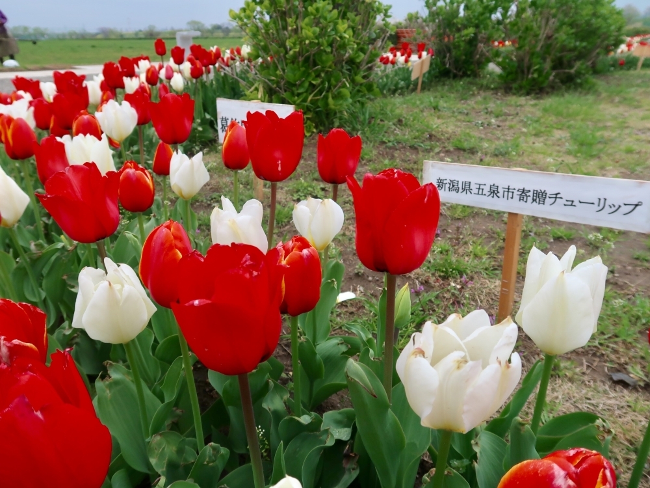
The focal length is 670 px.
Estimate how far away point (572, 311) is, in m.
0.447
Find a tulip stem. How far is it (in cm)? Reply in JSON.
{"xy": [389, 334], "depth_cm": 51.9}
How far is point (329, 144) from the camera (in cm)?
67.0
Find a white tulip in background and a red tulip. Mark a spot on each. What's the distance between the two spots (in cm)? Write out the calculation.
White tulip in background: pixel (460, 371), depth ≈ 37.5 cm
Red tulip: pixel (230, 305), depth ≈ 35.9 cm
Offset in the image plane ≈ 13.2 cm
Depth offset = 37.5 − 35.9 = 1.6 cm
Total distance = √(offset in the image plane² + depth offset²) = √(13.2² + 1.6²) = 13.3 cm
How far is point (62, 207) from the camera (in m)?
0.544
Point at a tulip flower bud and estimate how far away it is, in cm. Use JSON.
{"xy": [561, 300], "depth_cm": 44.6}
